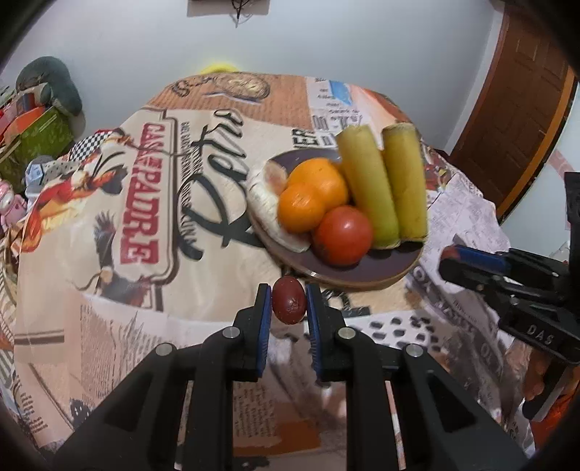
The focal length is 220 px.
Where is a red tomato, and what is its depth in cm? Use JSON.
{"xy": [343, 236], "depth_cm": 16.3}
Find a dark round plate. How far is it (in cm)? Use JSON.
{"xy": [379, 269], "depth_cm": 18.6}
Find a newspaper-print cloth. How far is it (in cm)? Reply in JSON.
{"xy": [141, 250], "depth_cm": 16.5}
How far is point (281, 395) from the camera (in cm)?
12.0
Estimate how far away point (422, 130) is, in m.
1.565
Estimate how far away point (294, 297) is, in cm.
11.8
